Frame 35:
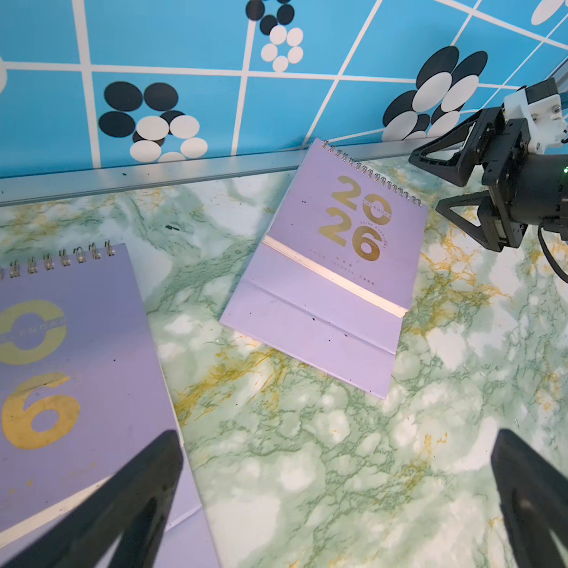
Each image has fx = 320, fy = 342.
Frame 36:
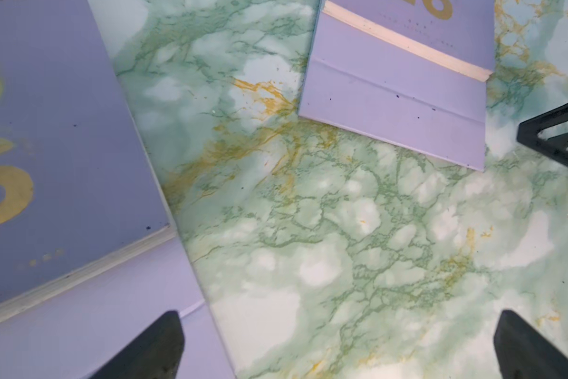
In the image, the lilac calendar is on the right.
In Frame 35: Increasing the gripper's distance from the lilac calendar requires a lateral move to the right.
